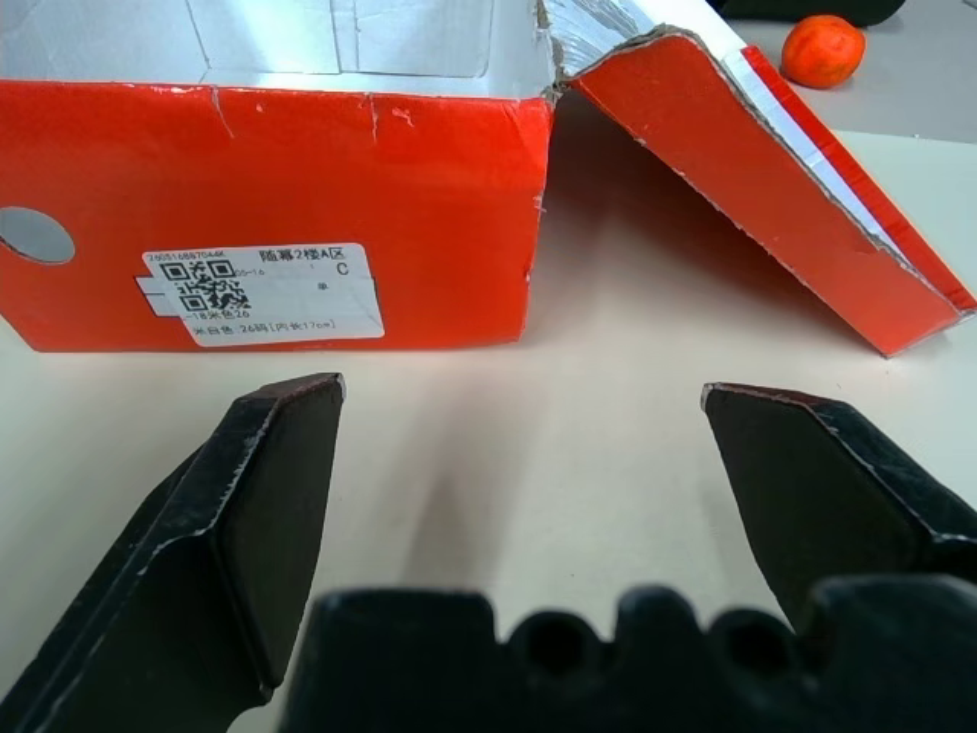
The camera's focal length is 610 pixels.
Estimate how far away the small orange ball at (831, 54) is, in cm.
31.3
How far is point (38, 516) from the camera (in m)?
0.128
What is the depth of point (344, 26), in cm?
27.6
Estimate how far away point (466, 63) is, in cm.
28.3
